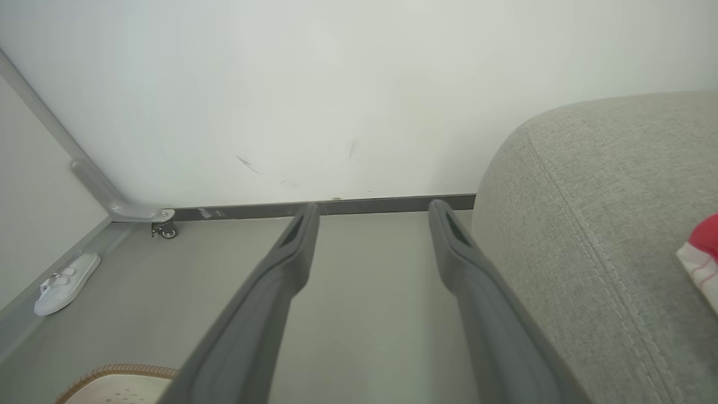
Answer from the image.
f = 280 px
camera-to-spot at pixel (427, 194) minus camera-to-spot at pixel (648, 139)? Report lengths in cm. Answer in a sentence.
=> The spot at pixel (427, 194) sits 44.3 centimetres further back.
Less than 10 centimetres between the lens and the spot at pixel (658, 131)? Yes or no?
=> No.
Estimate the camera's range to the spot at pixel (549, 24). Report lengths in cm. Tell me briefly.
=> 38.6 centimetres from the camera.
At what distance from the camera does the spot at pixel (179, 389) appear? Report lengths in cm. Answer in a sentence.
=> I'd estimate 5.2 centimetres.
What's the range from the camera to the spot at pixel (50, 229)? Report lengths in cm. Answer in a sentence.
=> I'd say 62.4 centimetres.
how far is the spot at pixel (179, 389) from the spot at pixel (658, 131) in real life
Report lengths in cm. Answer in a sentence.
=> It comes to 30.1 centimetres.
